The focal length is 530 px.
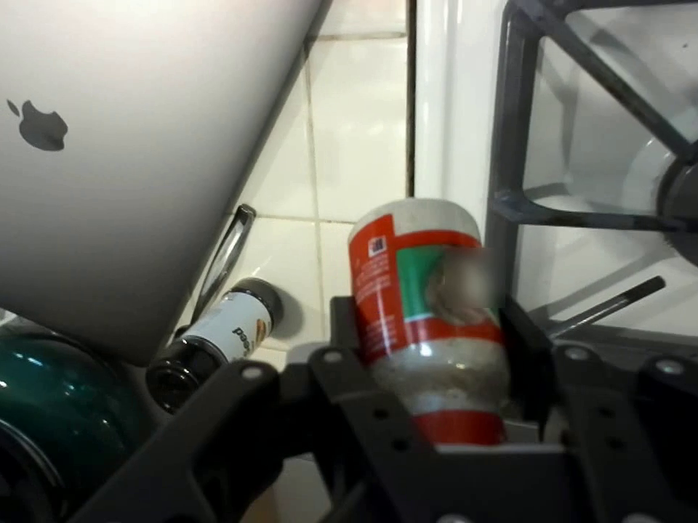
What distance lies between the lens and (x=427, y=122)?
312 mm

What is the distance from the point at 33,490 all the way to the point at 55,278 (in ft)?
0.59

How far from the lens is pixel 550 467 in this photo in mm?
93

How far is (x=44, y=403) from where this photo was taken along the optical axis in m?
0.43

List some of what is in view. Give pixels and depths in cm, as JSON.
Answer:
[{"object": "green kettle", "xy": [33, 385], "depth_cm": 43.2}, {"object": "laptop", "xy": [77, 145], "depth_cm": 34.1}, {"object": "orange bottle", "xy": [379, 290], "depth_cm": 15.4}]

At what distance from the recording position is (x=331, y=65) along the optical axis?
312mm

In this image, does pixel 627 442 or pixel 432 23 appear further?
pixel 432 23

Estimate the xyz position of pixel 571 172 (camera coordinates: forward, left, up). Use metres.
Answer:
(0.321, -0.131, 0.053)

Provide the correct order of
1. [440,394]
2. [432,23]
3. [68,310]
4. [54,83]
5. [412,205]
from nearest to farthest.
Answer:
[440,394]
[412,205]
[432,23]
[54,83]
[68,310]

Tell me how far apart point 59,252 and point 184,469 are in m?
0.36

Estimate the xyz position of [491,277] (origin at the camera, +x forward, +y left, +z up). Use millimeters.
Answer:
(162, -43, -5)

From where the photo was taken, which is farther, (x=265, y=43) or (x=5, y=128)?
(x=5, y=128)

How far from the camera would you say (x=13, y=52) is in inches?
12.27

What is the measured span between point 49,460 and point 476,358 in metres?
0.43

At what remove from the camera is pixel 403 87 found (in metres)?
0.31

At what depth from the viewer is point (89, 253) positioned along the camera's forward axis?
393mm

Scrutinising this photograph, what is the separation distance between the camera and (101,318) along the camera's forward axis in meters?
0.43

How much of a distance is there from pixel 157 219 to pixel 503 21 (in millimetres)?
252
